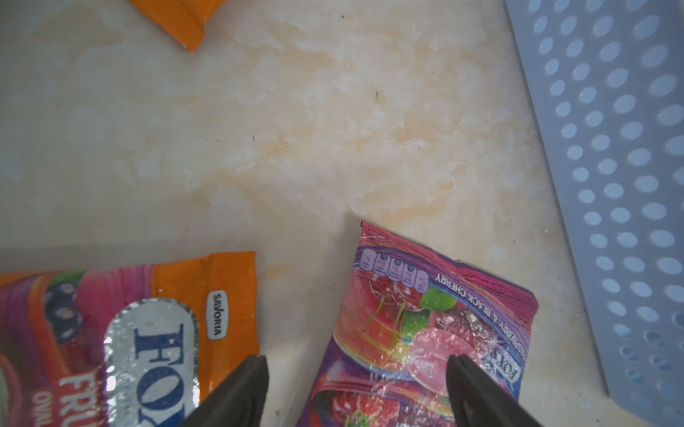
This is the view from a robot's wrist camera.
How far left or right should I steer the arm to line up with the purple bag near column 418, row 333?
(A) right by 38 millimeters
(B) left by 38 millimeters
(A) right by 38 millimeters
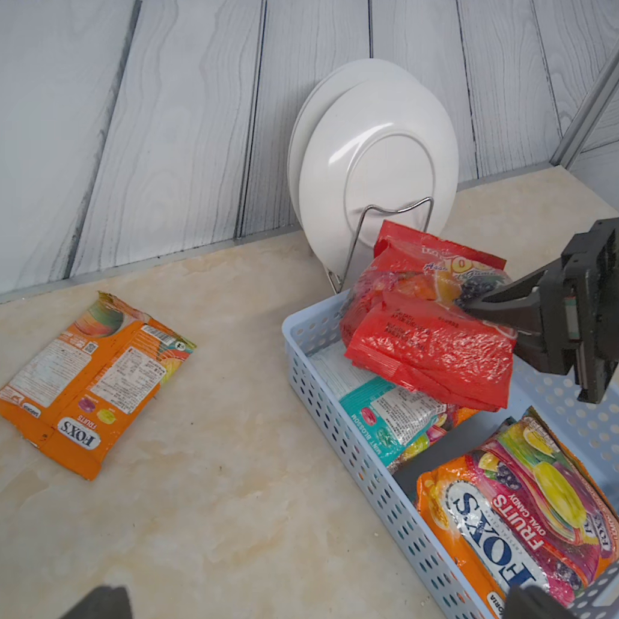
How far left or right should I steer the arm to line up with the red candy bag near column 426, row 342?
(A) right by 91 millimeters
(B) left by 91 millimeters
(A) right by 91 millimeters
